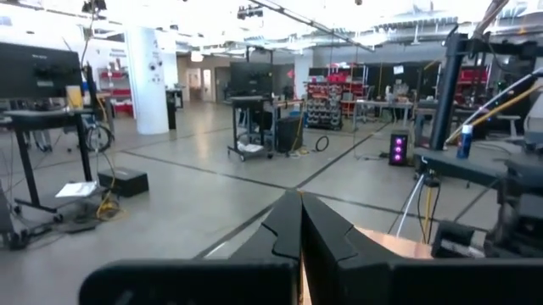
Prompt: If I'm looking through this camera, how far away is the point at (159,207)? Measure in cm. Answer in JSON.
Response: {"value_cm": 276.3}

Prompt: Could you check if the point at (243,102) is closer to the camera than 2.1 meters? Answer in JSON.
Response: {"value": false}

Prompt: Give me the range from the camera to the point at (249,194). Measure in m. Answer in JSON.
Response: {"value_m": 3.056}

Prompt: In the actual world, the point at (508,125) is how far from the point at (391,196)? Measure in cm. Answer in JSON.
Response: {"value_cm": 201.8}

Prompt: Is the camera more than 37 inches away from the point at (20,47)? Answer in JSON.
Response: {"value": true}

